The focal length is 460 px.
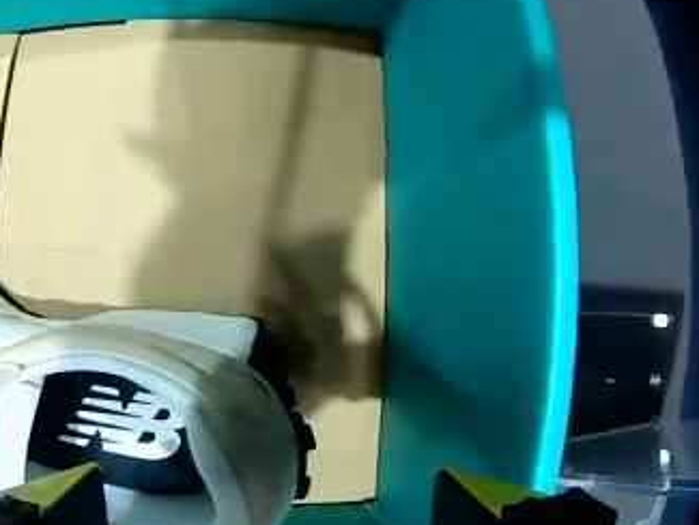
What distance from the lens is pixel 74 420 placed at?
156 millimetres

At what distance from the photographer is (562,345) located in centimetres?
10.7

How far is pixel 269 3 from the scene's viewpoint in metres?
0.211

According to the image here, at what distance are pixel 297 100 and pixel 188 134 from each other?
0.196 ft

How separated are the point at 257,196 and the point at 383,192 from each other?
66mm

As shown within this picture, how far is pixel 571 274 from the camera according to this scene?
0.109 metres

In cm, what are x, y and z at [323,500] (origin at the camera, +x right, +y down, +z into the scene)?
(-1.1, 12.8, 22.2)

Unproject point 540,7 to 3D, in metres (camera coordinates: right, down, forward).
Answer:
(0.060, -0.078, 0.114)

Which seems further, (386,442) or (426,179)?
(386,442)

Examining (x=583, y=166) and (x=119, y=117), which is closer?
(x=119, y=117)

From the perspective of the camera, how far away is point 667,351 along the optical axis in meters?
0.299

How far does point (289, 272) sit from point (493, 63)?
0.455 feet

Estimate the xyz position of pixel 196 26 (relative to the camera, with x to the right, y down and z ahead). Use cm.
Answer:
(-7.9, -13.3, 21.9)

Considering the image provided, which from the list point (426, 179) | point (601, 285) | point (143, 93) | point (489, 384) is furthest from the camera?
point (601, 285)

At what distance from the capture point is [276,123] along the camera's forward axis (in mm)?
227

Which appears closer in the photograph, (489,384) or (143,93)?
(489,384)

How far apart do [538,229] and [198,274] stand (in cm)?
15.9

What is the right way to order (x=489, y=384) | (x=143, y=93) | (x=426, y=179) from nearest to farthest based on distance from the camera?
(x=489, y=384), (x=426, y=179), (x=143, y=93)

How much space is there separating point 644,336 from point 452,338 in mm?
230

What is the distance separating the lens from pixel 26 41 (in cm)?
19.4

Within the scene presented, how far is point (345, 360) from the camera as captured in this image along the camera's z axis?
230mm

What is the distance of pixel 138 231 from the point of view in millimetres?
208

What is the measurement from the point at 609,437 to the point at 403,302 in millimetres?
211
